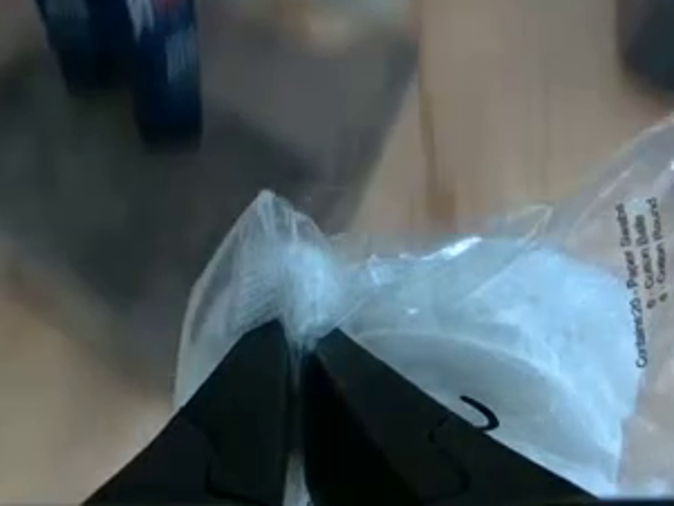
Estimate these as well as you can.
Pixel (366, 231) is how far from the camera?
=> 29.6 cm
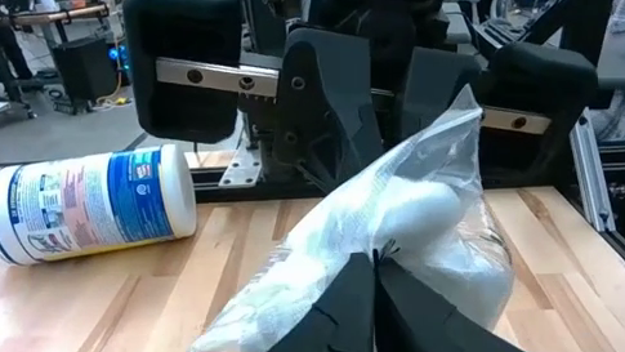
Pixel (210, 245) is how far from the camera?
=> 47.6 cm
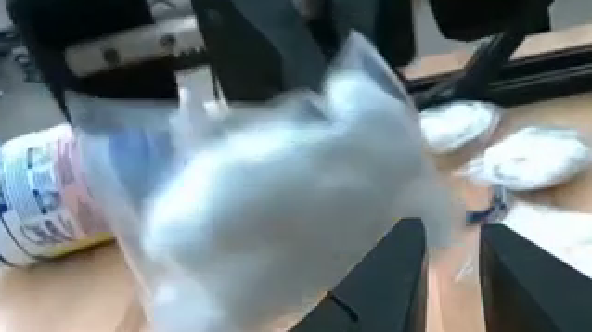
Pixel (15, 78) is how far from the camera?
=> 444.3 cm
